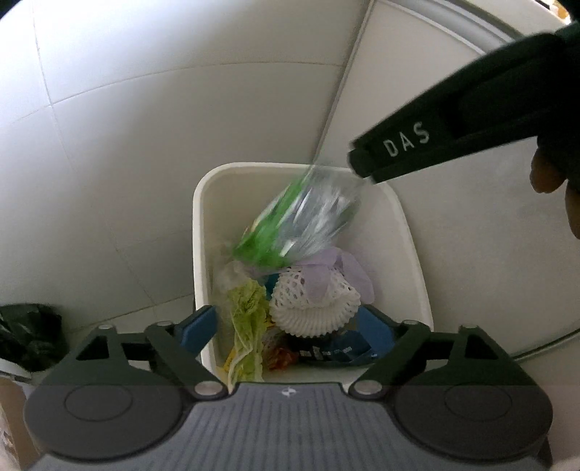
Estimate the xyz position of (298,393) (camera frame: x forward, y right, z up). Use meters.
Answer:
(0.057, 0.002, -0.035)

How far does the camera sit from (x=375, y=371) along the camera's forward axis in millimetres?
65

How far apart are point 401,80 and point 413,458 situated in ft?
0.911

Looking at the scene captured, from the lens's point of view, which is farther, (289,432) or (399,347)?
(399,347)

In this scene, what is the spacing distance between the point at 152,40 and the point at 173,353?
266 millimetres

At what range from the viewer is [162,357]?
0.069 metres

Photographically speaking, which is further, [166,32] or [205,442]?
[166,32]

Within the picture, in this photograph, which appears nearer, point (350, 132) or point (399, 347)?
point (399, 347)

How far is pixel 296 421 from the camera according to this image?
4.8 cm

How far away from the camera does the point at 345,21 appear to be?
0.706 feet

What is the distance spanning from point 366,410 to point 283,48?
1.048 ft

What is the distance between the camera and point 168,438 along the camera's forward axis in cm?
3.9

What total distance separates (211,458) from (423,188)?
26.3 cm

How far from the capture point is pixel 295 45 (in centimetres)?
23.7

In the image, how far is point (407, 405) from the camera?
0.048 metres

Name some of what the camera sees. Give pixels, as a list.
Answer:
- blurred green-and-clear plastic bag (300, 221)
- white bin (203, 232)
- foam net (311, 308)

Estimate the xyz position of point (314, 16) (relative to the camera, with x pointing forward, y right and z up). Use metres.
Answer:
(0.207, 0.025, 0.243)

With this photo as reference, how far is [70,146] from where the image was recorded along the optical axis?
0.685 feet
